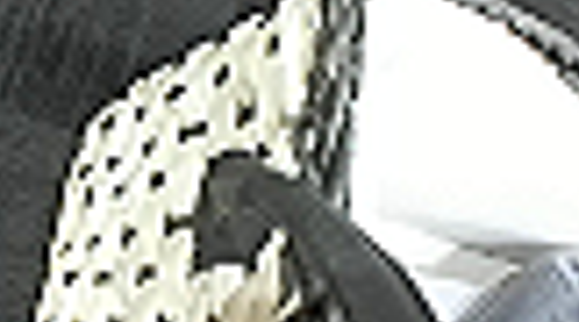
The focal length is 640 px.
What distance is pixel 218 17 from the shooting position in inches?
26.89

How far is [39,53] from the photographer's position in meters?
0.576

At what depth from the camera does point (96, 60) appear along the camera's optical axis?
60.7 cm

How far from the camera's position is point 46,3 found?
22.86 inches

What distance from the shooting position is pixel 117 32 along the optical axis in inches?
24.35

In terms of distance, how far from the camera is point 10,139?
0.560m

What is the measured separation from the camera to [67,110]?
589 millimetres

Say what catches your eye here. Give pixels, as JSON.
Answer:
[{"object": "basket", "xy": [167, 304]}, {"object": "dark loop handle", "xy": [275, 225]}]

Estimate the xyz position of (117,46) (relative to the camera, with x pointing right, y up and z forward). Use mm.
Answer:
(-168, 112, 618)

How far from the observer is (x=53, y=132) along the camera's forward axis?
0.581 m
